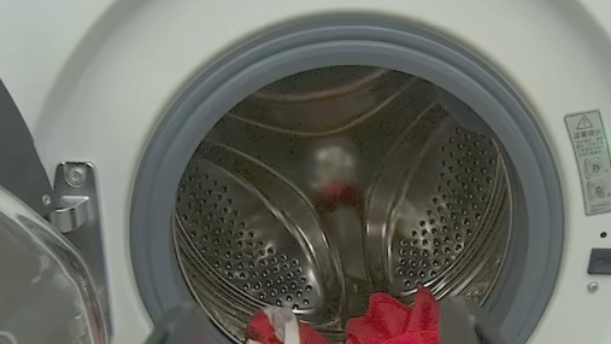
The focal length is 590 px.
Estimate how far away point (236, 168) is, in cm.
81.1
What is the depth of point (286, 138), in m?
0.793
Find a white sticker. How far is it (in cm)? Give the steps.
Location: (585, 123)
Opposite edges: (582, 113), (604, 213)
Apparent size = √((604 - 582)² + (213 - 113)²) = 102 px
True size ≈ 8.1 cm
Depth = focal length · true size / apparent size = 590 · 8.1 / 102 = 46.9 cm
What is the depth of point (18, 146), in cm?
34.7
